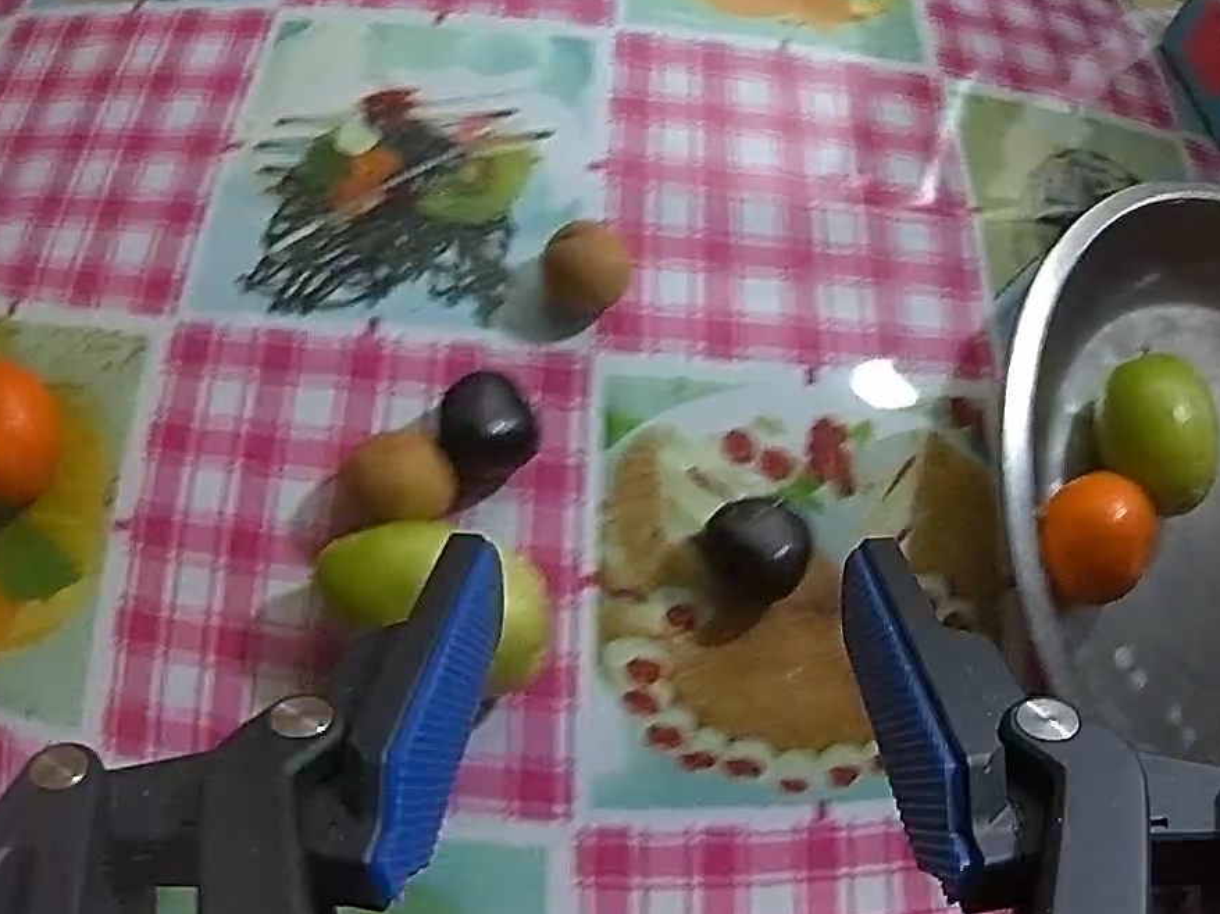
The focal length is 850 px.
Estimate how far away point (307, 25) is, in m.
0.263
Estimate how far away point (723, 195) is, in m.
0.257
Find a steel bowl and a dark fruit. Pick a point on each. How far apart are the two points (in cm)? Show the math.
Steel bowl: pixel (1201, 275), depth ≈ 26.5 cm
Dark fruit: pixel (753, 545), depth ≈ 19.4 cm
Difference across the image ≈ 18.7 cm
Depth difference = 26.5 − 19.4 = 7.1 cm
Distance = √(difference across the image² + depth difference²) = √(18.7² + 7.1²) = 20.0 cm
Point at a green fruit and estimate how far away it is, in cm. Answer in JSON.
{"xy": [1153, 414], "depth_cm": 21.0}
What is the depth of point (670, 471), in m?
0.217
